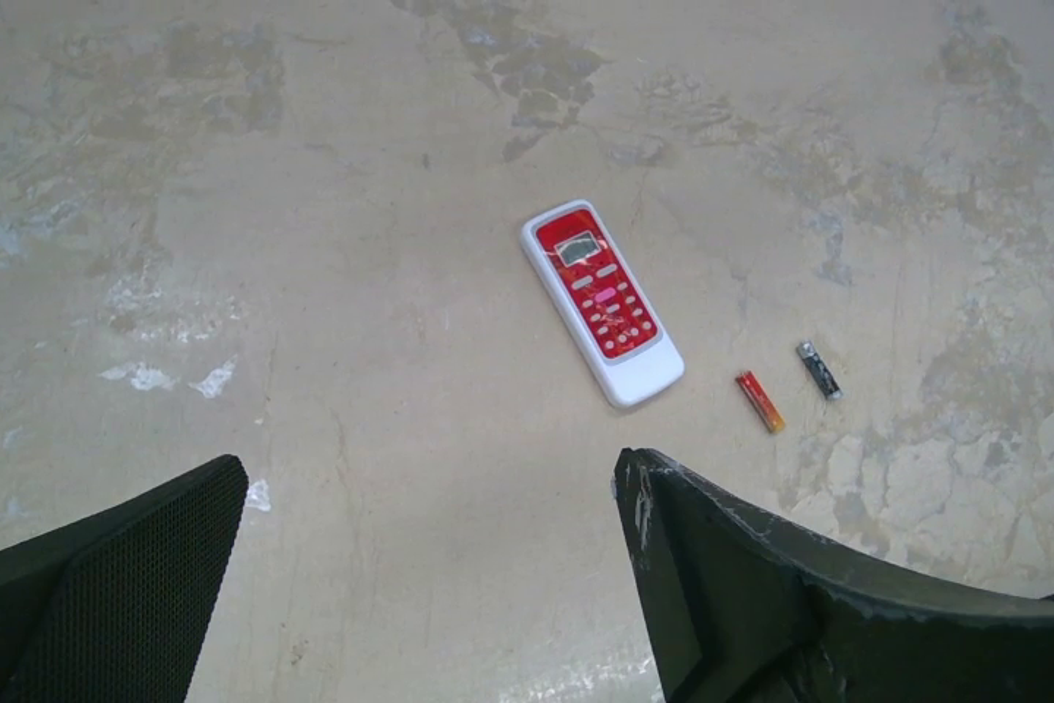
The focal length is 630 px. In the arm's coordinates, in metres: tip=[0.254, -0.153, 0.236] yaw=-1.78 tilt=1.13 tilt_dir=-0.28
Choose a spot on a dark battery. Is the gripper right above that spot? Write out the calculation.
Dark battery: at (819, 369)
Spot straight below the gripper: (395, 505)
Offset right in the image ≈ 0.281 m
Offset up in the image ≈ 0.089 m
Image right, in the arm's axes = (cos(yaw), sin(yaw)) = (cos(-1.78), sin(-1.78)) = (-0.208, -0.978)
Image up, in the arm's axes = (-sin(yaw), cos(yaw)) = (0.978, -0.208)
Move = offset right · image right + offset up · image up = 0.281 · (-0.208, -0.978) + 0.089 · (0.978, -0.208) = (0.029, -0.293) m
Target = tip + move = (0.254, -0.153) + (0.029, -0.293) = (0.283, -0.446) m
Length of the move = √(0.029² + (-0.293)²) = 0.294 m
Lined up (within 0.02 m)? 0.294 ≥ 0.02, so no
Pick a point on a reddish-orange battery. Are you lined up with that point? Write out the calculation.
Reddish-orange battery: at (760, 400)
Spot straight below the gripper: (395, 505)
Offset right in the image ≈ 0.233 m
Offset up in the image ≈ 0.067 m
Image right, in the arm's axes = (cos(yaw), sin(yaw)) = (cos(-1.78), sin(-1.78)) = (-0.208, -0.978)
Image up, in the arm's axes = (-sin(yaw), cos(yaw)) = (0.978, -0.208)
Move = offset right · image right + offset up · image up = 0.233 · (-0.208, -0.978) + 0.067 · (0.978, -0.208) = (0.017, -0.242) m
Target = tip + move = (0.254, -0.153) + (0.017, -0.242) = (0.271, -0.395) m
Length of the move = √(0.017² + (-0.242)²) = 0.243 m
Lined up (within 0.02 m)? 0.243 ≥ 0.02, so no
